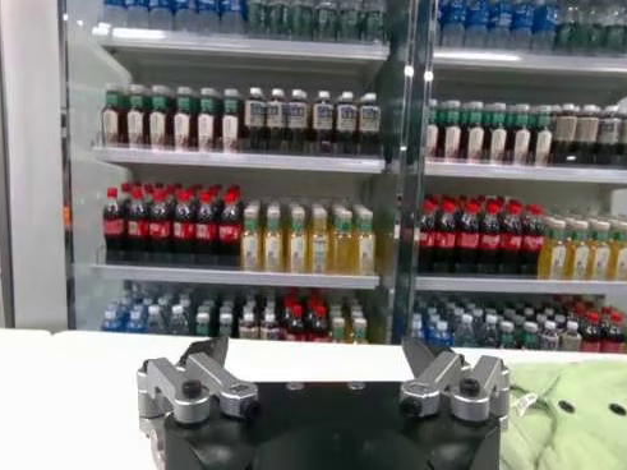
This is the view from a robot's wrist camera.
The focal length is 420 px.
> What distance separates the spot at column 90, row 286 from the camera? Round it.
about 1.3 m
> Which is nearer to the camera, would you say: the spot at column 178, row 86 or the spot at column 229, row 203?
the spot at column 229, row 203
> Please report the distance between the lens and the spot at column 354, row 90. Round it.
about 1.5 m
> Need depth of the spot at column 346, row 279 from the camera. Round it.
about 1.3 m
> In this picture, how far from the camera is the spot at column 530, row 286? Round it.
about 1.3 m
